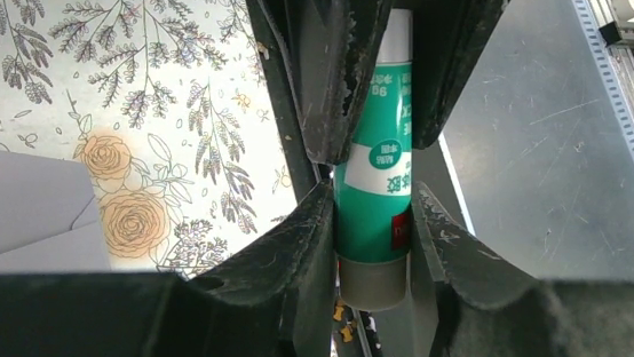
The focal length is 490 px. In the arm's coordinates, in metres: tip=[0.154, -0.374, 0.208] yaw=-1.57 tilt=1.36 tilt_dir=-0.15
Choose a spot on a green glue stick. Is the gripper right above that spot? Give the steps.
Green glue stick: at (372, 179)
Going straight down, the gripper lands at: (197, 275)
Offset right in the image ≈ -0.018 m (as if seen from straight overhead; perspective puts the point's pixel right of the landing spot)
Offset up in the image ≈ -0.008 m (as if seen from straight overhead; perspective puts the point's pixel above the landing spot)
Image right, in the arm's axes = (cos(yaw), sin(yaw)) = (cos(-1.57), sin(-1.57)) = (0.001, -1.000)
Image up, in the arm's axes = (-sin(yaw), cos(yaw)) = (1.000, 0.001)
Move = offset right * image right + offset up * image up = -0.018 * (0.001, -1.000) + (-0.008) * (1.000, 0.001) = (-0.008, 0.018) m
Target = tip + move = (0.154, -0.374) + (-0.008, 0.018) = (0.146, -0.356) m
Distance to move = sqrt((-0.008)^2 + 0.018^2) = 0.01970 m
Lined up (within 0.02 m)? 0.01970 < 0.02, so yes
